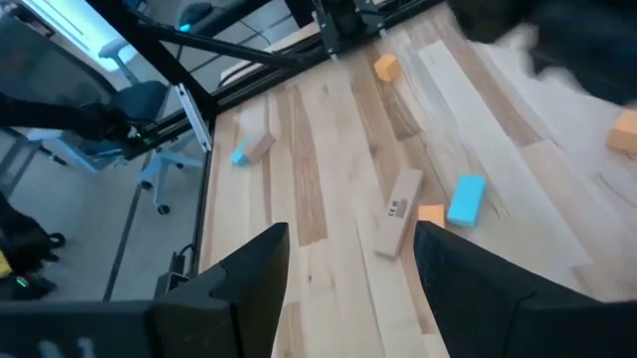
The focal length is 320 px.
If the cyan block seen at 463,213 were exchanged with the orange block seen at 622,134, would the cyan block seen at 463,213 have to travel leftward in the camera's view?

No.

Where should a highlight box go to cover the orange block seen at 622,134, left or right?

Right.

If a level laser beam moves upward across the image from its bottom, which of the orange block seen at 622,134 or the cyan block seen at 463,213 does it cross first?

The cyan block.

Reading the picture upward from its lower edge, which comes last, the cyan block seen at 463,213 or the orange block seen at 622,134?

The orange block.

